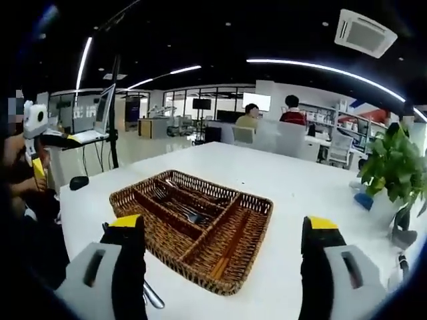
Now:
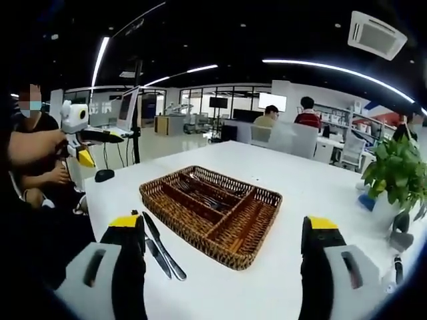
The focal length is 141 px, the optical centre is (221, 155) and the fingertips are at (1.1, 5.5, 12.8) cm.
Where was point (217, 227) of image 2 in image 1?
[195, 246]
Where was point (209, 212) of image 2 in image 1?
[186, 227]
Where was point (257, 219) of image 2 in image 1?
[244, 231]
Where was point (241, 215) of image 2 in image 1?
[225, 227]
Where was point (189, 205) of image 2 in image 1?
[164, 217]
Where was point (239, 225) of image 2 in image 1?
[224, 240]
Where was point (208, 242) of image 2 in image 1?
[184, 266]
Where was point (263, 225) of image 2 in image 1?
[253, 238]
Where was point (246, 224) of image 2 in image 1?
[232, 238]
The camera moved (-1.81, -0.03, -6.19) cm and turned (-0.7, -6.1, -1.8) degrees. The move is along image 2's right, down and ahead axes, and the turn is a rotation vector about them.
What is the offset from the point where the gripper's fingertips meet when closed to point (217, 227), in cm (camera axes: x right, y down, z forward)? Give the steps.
Match in image 1: (195, 246)
Lens distortion: too large to triangulate
Estimated depth ≈ 26.1 cm
Right of the camera ≈ -0.8 cm
Down from the camera ≈ 14.8 cm
Offset = (right, down, depth) − fingertips = (-0.8, 14.8, 26.1) − (1.1, 5.5, 12.8) = (-1.9, 9.3, 13.3) cm
Between the fingers? no
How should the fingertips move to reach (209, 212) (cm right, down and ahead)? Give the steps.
Match in image 1: (186, 227)
Lens distortion: too large to triangulate
Estimated depth ≈ 31.8 cm
Right of the camera ≈ -2.7 cm
Down from the camera ≈ 13.7 cm
Offset = (right, down, depth) − fingertips = (-2.7, 13.7, 31.8) − (1.1, 5.5, 12.8) = (-3.8, 8.2, 19.0) cm
Between the fingers? no
